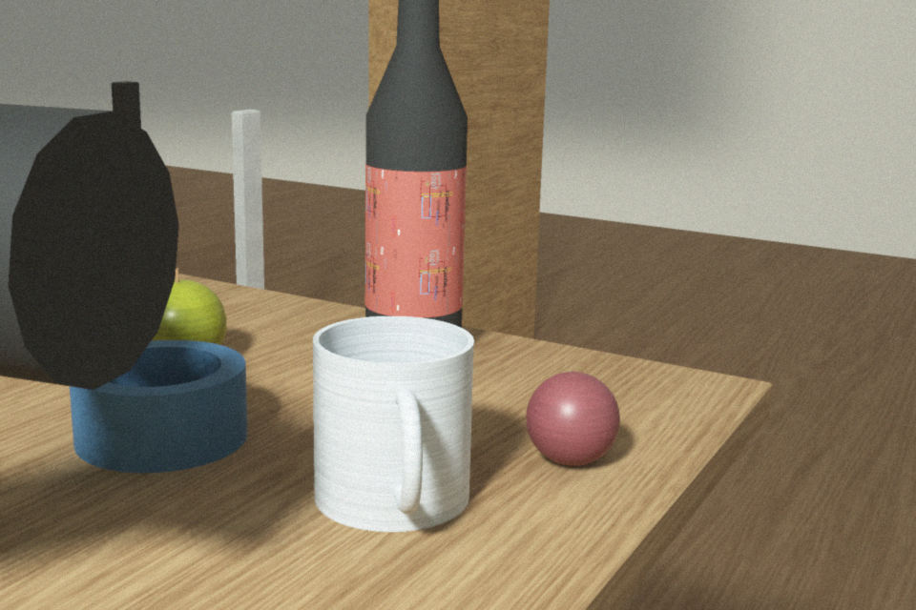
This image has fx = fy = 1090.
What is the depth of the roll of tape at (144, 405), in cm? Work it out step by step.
Physical size ~ 10.2 cm
Edges: (71, 408), (246, 403)
Size in the image = sqrt((246 - 71)**2 + (408 - 403)**2) = 175 px
Depth = focal length * physical size / size in the image = 1090 * 10.2 / 175 = 63.5 cm
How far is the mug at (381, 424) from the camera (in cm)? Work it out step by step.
Physical size ~ 8.4 cm
Edges: (314, 424), (470, 424)
Size in the image = 470 - 314 = 156 px
Depth = focal length * physical size / size in the image = 1090 * 8.4 / 156 = 58.7 cm
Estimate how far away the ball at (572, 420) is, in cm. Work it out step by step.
Physical size ~ 5.5 cm
Edges: (572, 372), (572, 465)
Size in the image = 465 - 372 = 93 px
Depth = focal length * physical size / size in the image = 1090 * 5.5 / 93 = 64.5 cm
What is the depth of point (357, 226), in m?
5.00
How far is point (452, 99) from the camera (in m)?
0.80
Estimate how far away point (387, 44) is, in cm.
264.3
